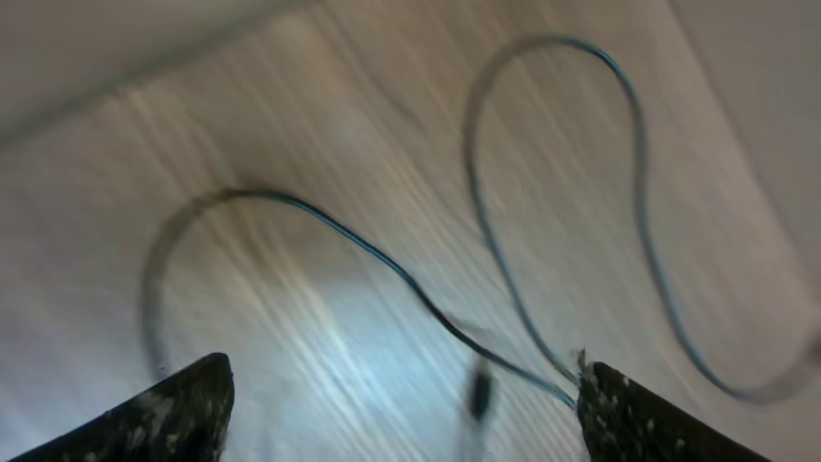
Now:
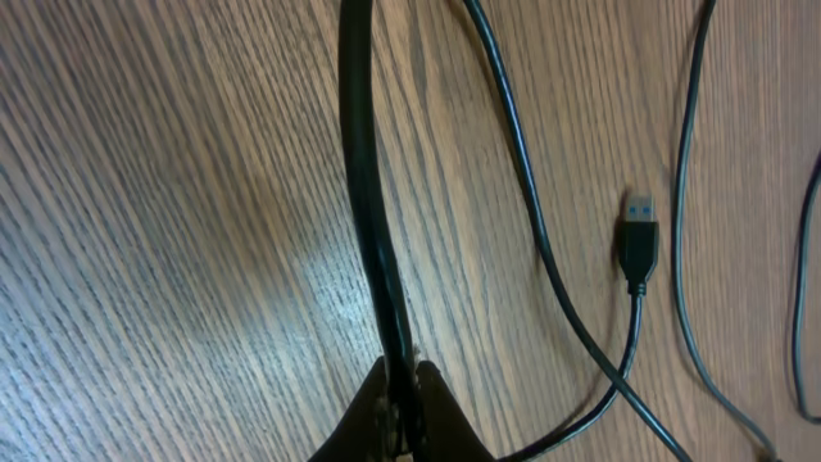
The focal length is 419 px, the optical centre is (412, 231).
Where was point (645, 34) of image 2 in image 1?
[429, 158]
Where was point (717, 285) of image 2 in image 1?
[573, 305]
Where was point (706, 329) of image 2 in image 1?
[576, 341]
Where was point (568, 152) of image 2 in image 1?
[392, 250]
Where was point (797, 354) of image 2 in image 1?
[694, 342]
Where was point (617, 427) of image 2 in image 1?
[512, 434]
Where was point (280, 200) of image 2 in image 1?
[204, 332]
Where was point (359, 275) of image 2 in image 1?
[263, 363]
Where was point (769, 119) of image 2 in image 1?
[571, 172]
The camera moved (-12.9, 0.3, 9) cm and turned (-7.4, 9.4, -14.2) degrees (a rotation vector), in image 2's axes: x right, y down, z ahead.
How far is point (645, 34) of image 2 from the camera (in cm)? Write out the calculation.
In image 1: (429, 158)
Lens distortion: small
With the camera's turn undone = (429, 158) rotated by (7.4, -9.4, 14.2) degrees = (385, 99)
Disparity in x = 385 - 645 = -260 px
Pixels from centre = 385 - 412 = -27 px
Depth = (focal length * move right - pixels from centre * move ahead) / disparity = (419 * (-12.9) - (-27) * 9) / (-260) = (-5405.1 - (-243)) / (-260) = -5162.1 / (-260) = 19.9 cm
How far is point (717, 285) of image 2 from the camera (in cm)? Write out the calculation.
In image 1: (573, 305)
Lens distortion: small
With the camera's turn undone = (573, 305) rotated by (7.4, -9.4, 14.2) degrees = (482, 275)
Disparity in x = 482 - 717 = -235 px
Pixels from centre = 482 - 412 = 70 px
Depth = (focal length * move right - pixels from centre * move ahead) / disparity = (419 * (-12.9) - 70 * 9) / (-235) = (-5405.1 - 630) / (-235) = -6035.1 / (-235) = 25.7 cm
